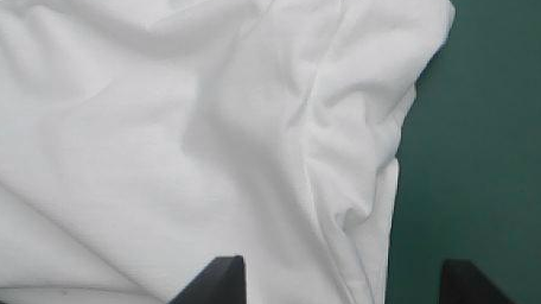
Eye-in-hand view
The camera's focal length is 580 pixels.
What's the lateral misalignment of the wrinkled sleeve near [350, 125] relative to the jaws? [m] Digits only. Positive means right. +0.006
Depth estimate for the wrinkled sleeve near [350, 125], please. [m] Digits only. 0.310
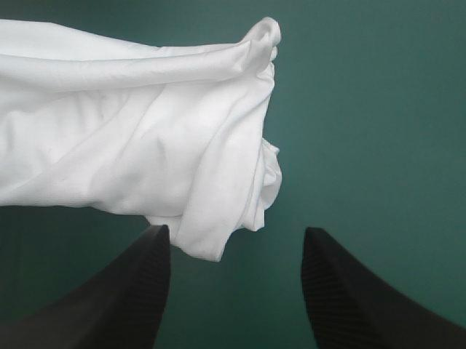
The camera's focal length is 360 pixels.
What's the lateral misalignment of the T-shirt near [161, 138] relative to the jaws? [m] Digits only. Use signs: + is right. -0.051
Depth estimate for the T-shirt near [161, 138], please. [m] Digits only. 0.249
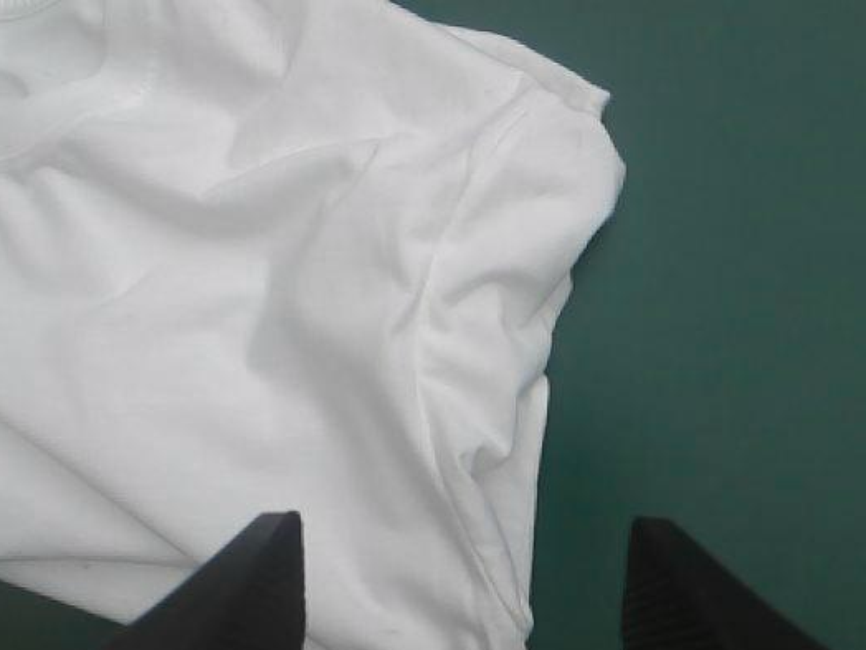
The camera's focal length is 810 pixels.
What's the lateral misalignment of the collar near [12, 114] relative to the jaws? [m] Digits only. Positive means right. -0.182
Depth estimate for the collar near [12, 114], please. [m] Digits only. 0.334
